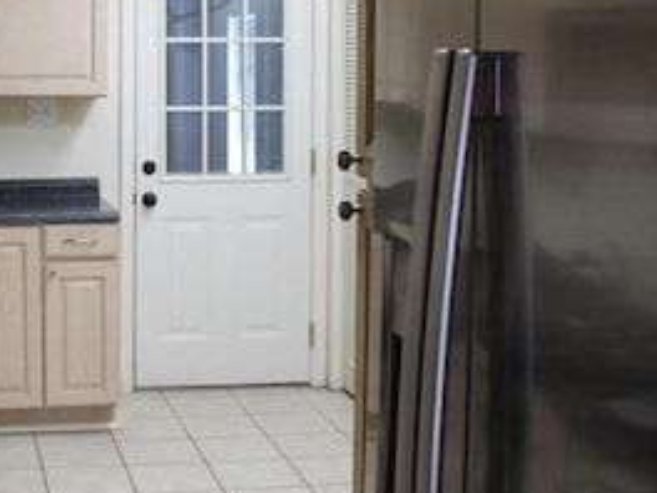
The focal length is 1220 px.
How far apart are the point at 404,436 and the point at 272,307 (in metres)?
4.49

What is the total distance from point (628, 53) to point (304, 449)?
4029 mm

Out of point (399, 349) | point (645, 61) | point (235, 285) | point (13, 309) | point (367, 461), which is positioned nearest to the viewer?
point (645, 61)

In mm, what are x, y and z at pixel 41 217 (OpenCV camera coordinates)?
(-1104, -105, 4640)

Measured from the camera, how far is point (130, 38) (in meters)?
5.27

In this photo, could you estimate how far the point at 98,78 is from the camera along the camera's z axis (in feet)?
15.9

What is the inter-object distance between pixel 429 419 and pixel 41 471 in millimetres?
3584

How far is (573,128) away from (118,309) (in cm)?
397

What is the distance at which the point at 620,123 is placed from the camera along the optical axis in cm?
87

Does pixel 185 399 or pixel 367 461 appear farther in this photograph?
pixel 185 399

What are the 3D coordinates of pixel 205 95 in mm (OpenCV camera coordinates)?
(-545, -669, 5417)

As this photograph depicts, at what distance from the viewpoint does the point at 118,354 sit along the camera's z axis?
4787 mm

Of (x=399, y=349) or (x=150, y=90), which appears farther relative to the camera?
(x=150, y=90)

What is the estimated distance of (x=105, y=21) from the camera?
15.9ft

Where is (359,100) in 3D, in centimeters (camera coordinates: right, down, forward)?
(5, -25, 214)

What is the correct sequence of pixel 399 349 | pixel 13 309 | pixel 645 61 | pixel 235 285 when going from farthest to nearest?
1. pixel 235 285
2. pixel 13 309
3. pixel 399 349
4. pixel 645 61

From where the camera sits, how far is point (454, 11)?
112cm

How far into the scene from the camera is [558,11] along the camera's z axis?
3.08 ft

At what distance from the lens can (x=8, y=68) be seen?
15.5 feet

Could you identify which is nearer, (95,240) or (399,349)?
(399,349)

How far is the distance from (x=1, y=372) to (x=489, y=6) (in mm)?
3944

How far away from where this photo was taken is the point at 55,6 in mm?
4748

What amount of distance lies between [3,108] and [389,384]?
4.20m
